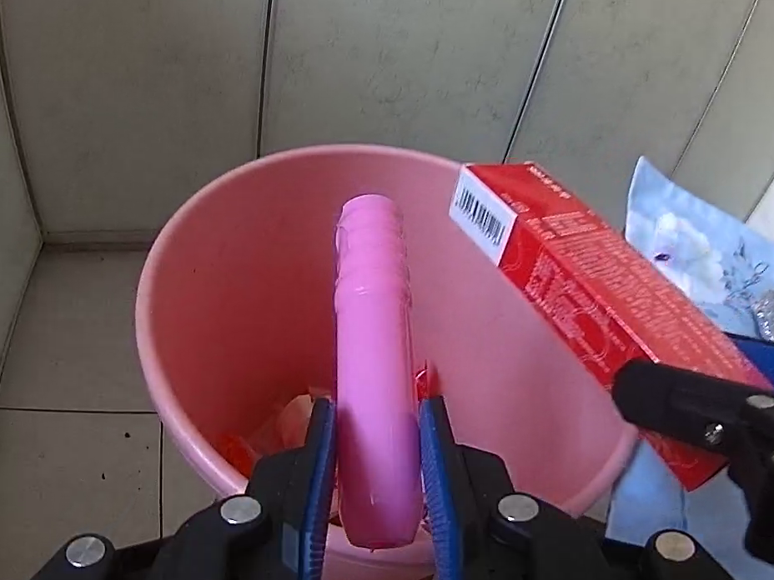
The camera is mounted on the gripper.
- estimated 3D distance, the pink bin located at (233, 311) to the pink tube located at (373, 300): 14.6 cm
- estimated width of the pink tube located at (373, 300): 2.0 cm
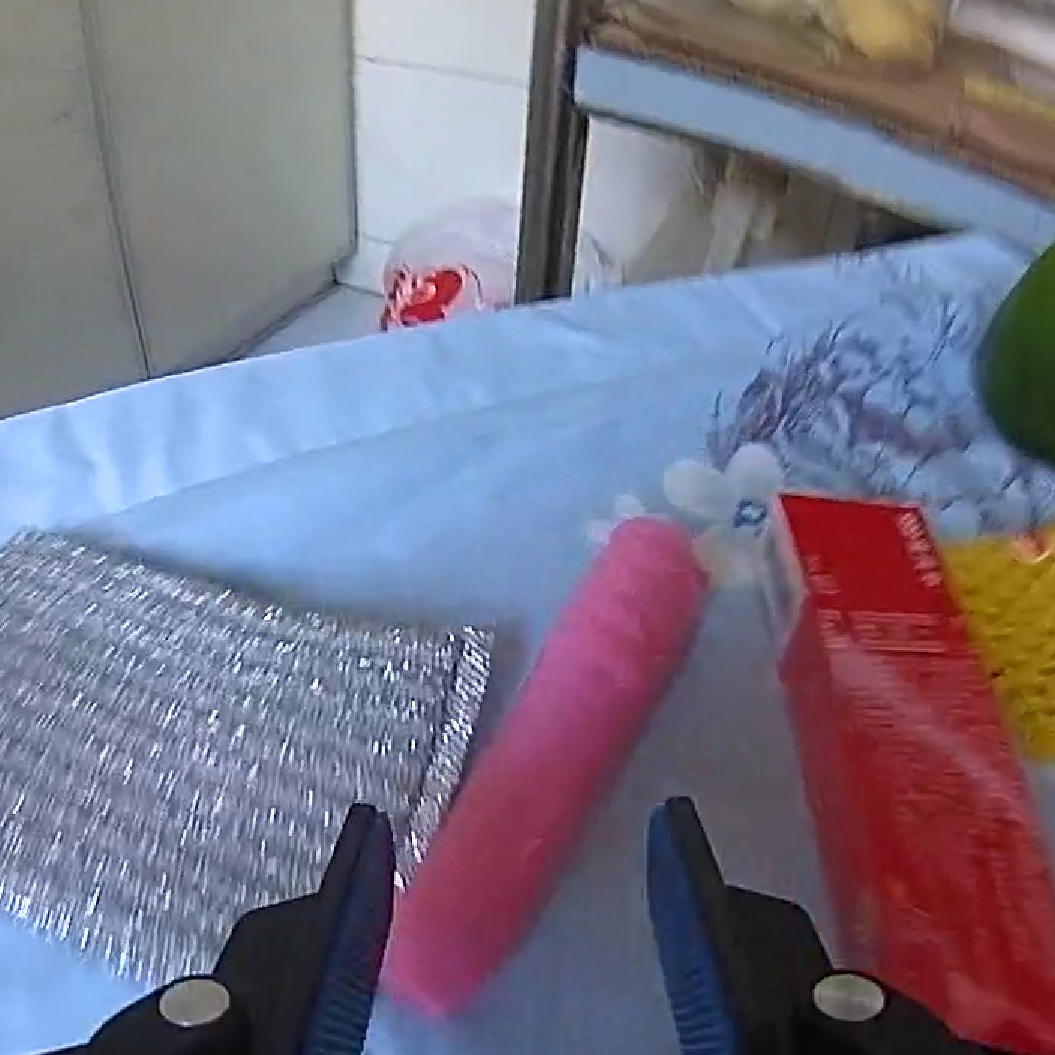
- estimated 3D distance, the pink plastic roll located at (520, 814) to the silver scouring cloth located at (138, 754): 7.2 cm
- estimated width of the pink plastic roll located at (520, 814): 2.3 cm
